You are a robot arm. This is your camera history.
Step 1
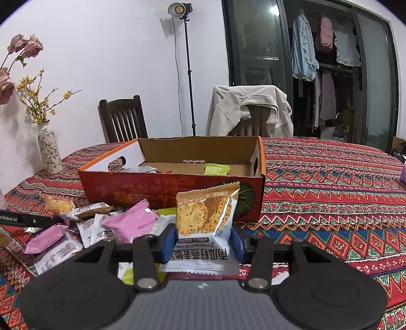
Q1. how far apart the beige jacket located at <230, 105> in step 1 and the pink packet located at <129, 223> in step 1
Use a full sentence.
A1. As the crow flies, the beige jacket located at <230, 105> in step 1 to the pink packet located at <129, 223> in step 1 is 1124 mm.

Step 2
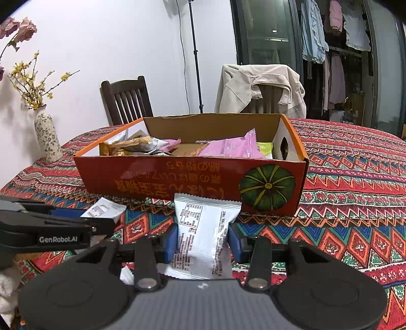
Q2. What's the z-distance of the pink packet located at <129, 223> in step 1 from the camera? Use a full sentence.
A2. The estimated depth of the pink packet located at <129, 223> in step 1 from the camera is 217 mm.

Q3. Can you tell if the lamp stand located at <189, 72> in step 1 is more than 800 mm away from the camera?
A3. Yep

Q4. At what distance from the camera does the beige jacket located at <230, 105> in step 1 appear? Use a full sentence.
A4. The estimated depth of the beige jacket located at <230, 105> in step 1 from the camera is 1156 mm.

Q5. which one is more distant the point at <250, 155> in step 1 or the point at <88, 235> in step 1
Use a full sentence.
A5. Between the point at <250, 155> in step 1 and the point at <88, 235> in step 1, the greater distance from the camera belongs to the point at <250, 155> in step 1.

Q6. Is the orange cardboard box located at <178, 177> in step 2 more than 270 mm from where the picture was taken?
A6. Nope

